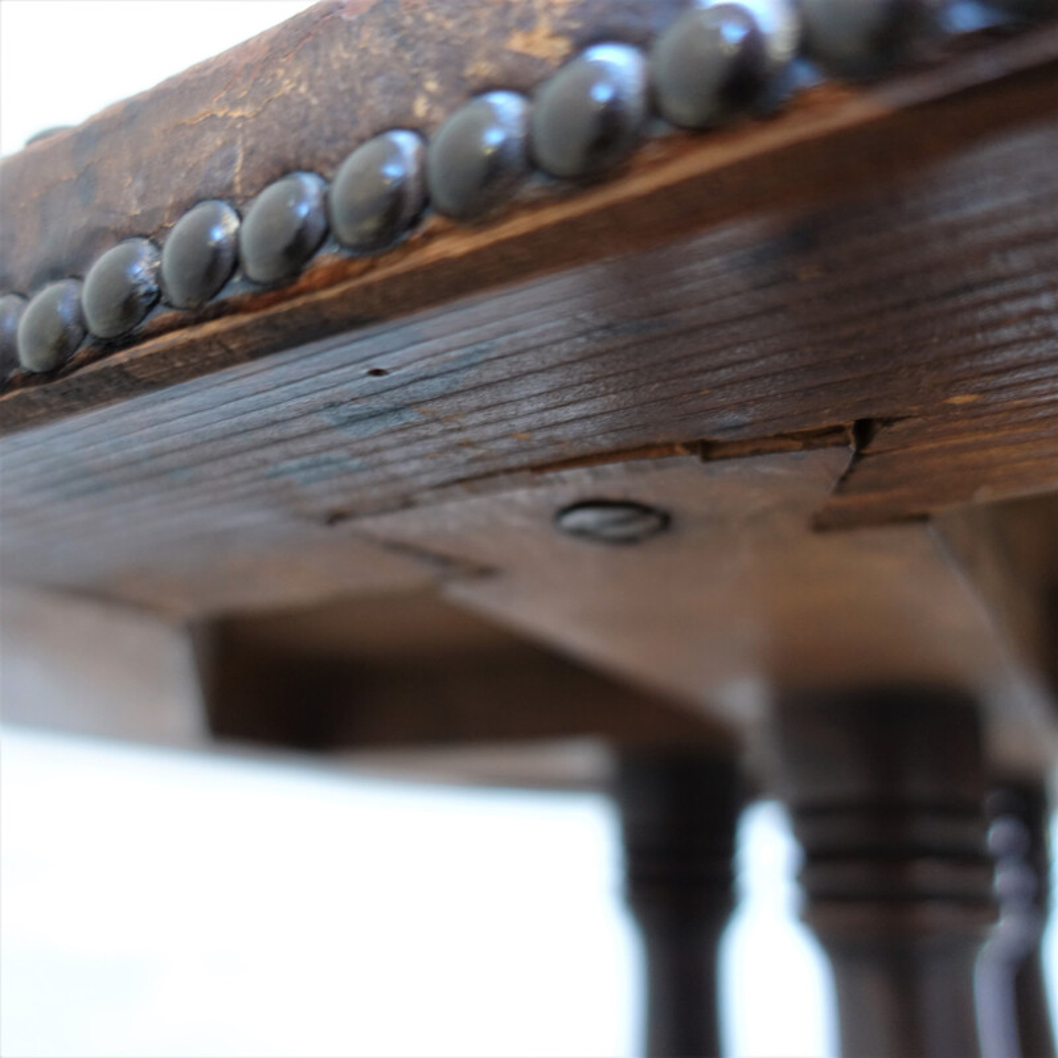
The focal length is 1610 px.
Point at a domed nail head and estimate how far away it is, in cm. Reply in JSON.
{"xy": [590, 111], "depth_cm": 10.1}
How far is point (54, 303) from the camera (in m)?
0.123
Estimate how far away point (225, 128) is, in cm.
11.8
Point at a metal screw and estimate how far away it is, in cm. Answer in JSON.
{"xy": [611, 521], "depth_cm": 14.6}
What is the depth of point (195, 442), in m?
0.132
